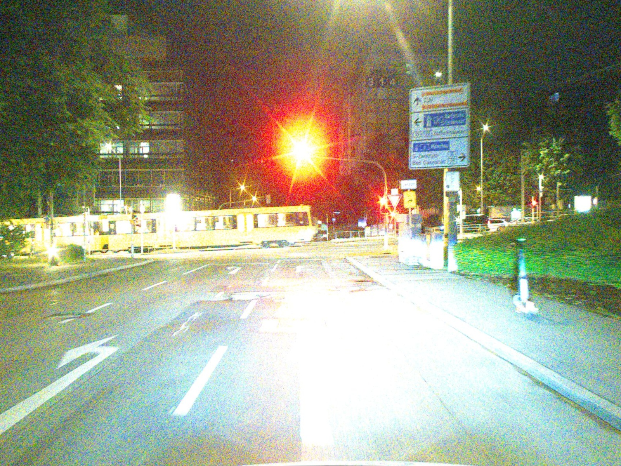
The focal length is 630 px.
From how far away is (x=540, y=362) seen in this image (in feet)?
22.6

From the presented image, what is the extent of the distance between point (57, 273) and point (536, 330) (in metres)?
17.7

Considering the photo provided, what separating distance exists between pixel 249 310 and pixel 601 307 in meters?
6.36

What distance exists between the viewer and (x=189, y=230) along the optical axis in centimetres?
5596

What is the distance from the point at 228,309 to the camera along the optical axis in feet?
40.7

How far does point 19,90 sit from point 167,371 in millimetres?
13176

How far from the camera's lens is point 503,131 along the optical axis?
253ft

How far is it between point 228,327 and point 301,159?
27.5m

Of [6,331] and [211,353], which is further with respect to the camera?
[6,331]

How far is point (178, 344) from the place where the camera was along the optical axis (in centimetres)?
849

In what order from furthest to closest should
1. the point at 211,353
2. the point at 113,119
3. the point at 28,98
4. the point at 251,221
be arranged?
the point at 251,221, the point at 113,119, the point at 28,98, the point at 211,353

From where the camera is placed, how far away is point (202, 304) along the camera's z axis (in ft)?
44.3

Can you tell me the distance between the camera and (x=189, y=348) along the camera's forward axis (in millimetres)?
8230

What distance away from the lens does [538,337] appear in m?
8.30

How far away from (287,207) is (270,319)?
1740 inches

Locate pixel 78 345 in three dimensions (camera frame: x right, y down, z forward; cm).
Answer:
(-321, 147, 880)

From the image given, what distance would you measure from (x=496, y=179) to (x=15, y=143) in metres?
66.2

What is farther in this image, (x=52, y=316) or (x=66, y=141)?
(x=66, y=141)

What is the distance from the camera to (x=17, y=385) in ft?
21.1

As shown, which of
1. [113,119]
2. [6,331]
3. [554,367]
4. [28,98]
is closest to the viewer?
[554,367]

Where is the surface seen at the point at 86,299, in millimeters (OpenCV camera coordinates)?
(-5130, 1462, 14539)

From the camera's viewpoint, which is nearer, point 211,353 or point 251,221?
point 211,353

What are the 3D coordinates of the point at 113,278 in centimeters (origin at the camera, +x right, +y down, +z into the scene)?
(-657, 146, 2121)
